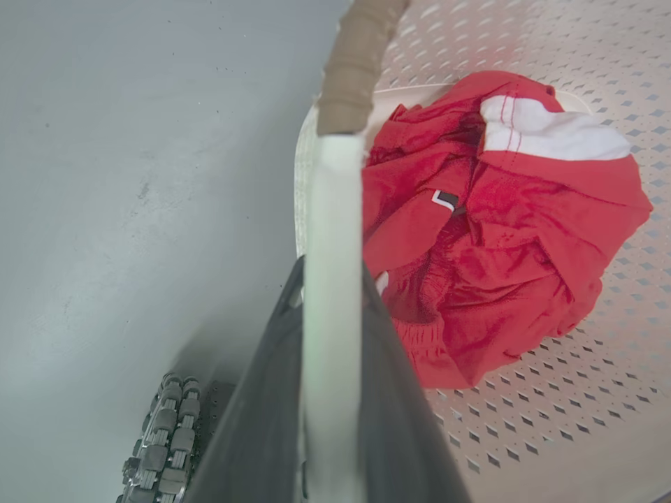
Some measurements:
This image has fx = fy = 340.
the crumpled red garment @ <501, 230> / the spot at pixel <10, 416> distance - 55.5cm
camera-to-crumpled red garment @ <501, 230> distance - 21.8cm
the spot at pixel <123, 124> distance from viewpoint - 34.5cm
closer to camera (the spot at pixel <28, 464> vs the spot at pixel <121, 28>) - the spot at pixel <121, 28>
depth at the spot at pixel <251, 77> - 36.0cm
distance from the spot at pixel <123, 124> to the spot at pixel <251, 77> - 14.1cm
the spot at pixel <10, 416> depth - 38.8cm
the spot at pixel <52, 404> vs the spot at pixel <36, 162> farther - the spot at pixel <52, 404>
